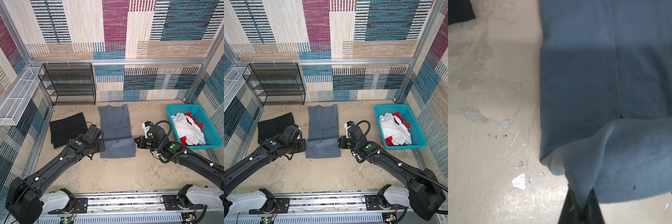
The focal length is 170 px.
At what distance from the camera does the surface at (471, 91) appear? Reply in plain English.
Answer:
Estimated at 21.4 cm.
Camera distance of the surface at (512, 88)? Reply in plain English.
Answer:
The depth is 22.1 cm.
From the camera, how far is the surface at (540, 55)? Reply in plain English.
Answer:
It's 22.6 cm away.
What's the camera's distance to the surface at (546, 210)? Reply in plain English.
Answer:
Estimated at 23.2 cm.
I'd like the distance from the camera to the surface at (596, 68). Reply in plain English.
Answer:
It's 23.1 cm away.
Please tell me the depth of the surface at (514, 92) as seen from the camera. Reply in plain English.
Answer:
Roughly 22.2 cm.
